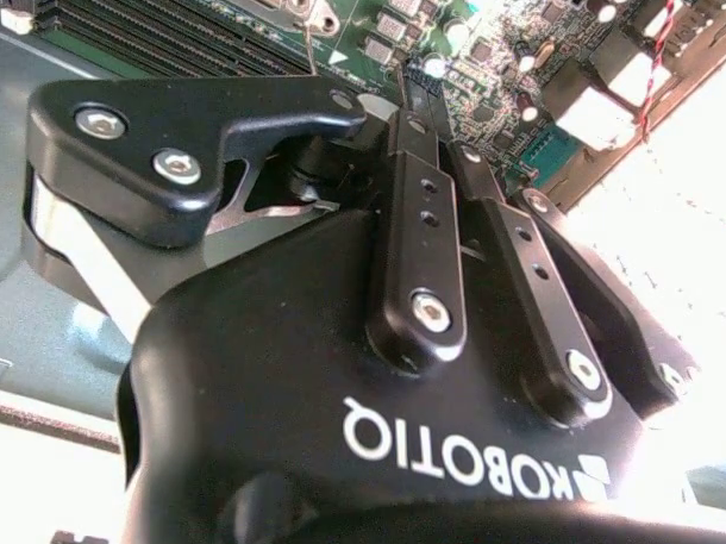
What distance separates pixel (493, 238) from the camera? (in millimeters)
91mm.
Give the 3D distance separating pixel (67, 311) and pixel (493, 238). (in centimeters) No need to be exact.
12cm.
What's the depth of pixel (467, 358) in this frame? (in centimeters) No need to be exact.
7cm.
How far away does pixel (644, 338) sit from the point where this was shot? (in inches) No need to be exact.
3in.
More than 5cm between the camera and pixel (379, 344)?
Yes.
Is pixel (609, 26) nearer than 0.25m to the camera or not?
Yes.
